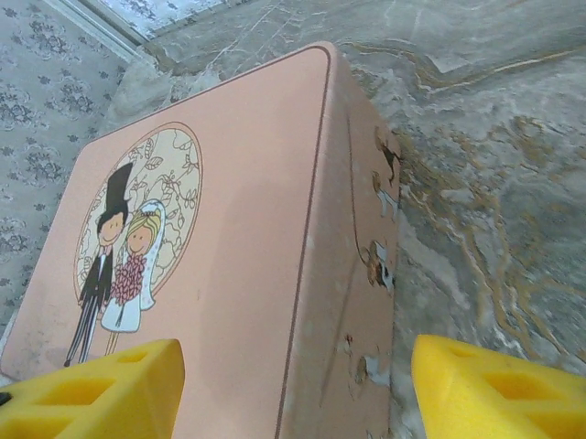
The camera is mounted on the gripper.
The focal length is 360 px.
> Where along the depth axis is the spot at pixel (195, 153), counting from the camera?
7.3 in
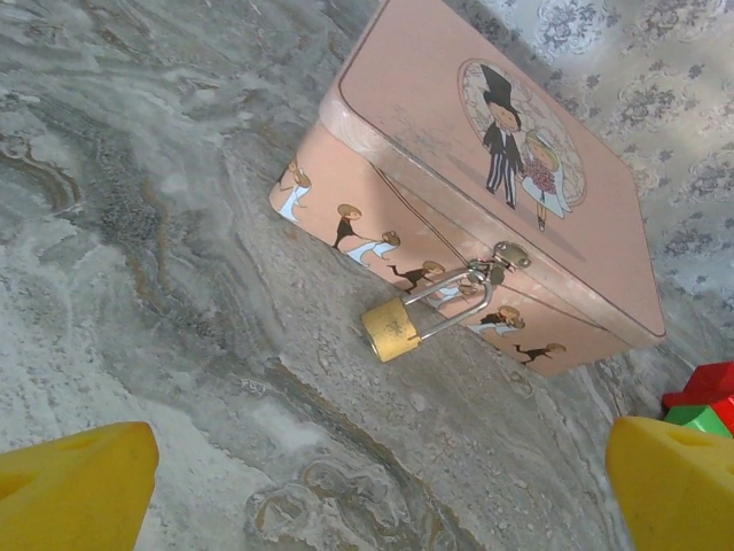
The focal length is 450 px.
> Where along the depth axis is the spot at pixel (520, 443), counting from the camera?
11.6 in
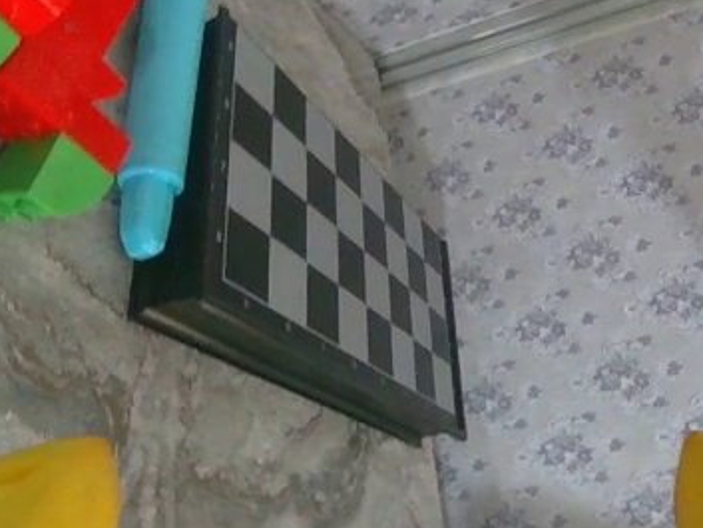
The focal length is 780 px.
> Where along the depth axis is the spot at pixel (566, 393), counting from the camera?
26.3 in
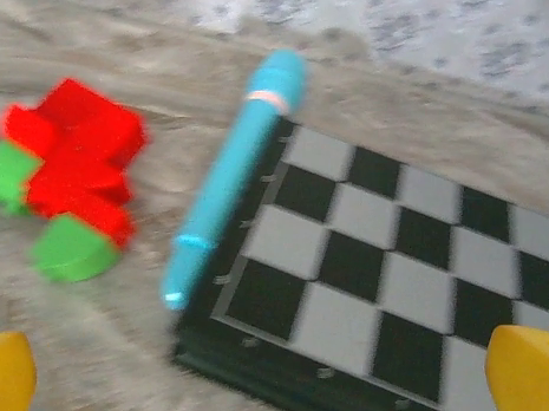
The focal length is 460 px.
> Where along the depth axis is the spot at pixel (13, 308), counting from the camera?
10.2 in
